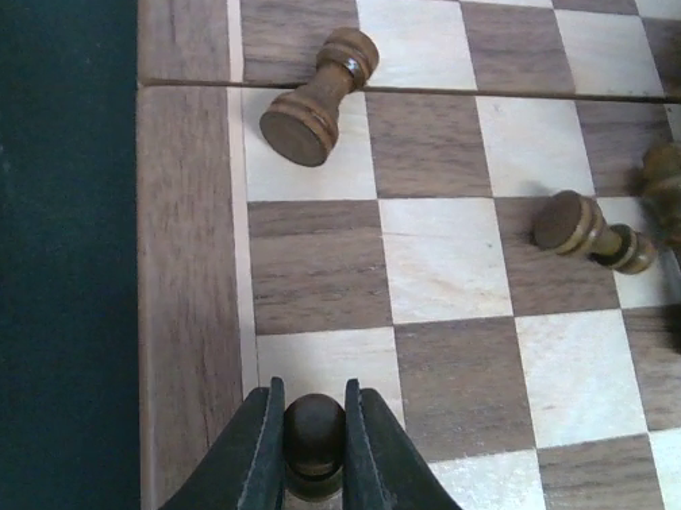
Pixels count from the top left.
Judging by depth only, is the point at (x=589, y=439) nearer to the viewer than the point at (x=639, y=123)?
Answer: Yep.
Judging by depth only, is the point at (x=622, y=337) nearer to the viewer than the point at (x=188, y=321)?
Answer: Nope.
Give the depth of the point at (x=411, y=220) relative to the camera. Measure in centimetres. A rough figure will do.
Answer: Roughly 13 cm from the viewpoint.
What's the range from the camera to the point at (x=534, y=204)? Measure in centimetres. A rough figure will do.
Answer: The camera is 14 cm from the point at (x=534, y=204).
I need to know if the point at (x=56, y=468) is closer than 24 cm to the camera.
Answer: Yep.
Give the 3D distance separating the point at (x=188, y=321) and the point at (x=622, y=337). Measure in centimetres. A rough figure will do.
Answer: Approximately 10 cm.
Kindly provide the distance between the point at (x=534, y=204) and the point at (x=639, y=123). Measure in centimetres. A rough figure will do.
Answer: Around 5 cm, point to point.
